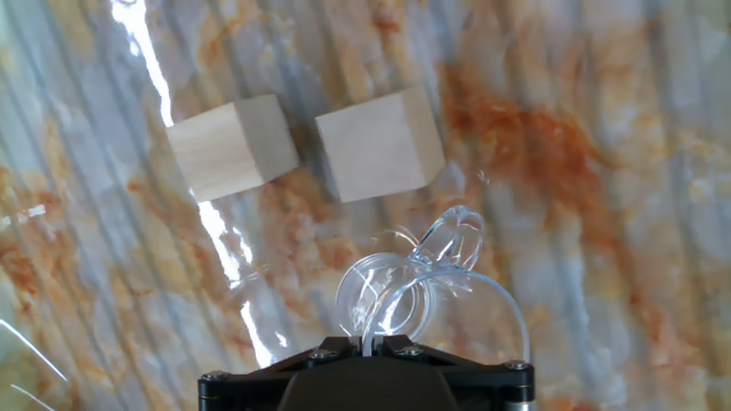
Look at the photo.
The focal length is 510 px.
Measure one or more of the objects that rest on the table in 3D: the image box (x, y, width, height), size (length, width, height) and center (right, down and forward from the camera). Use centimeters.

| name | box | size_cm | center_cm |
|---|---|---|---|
| wooden cube | [316, 87, 129, 115] | [6.2, 5.9, 6.1] | [1.5, -4.3, 35.1] |
| wooden cube | [167, 95, 131, 106] | [6.3, 5.8, 6.2] | [-9.4, -4.5, 39.0] |

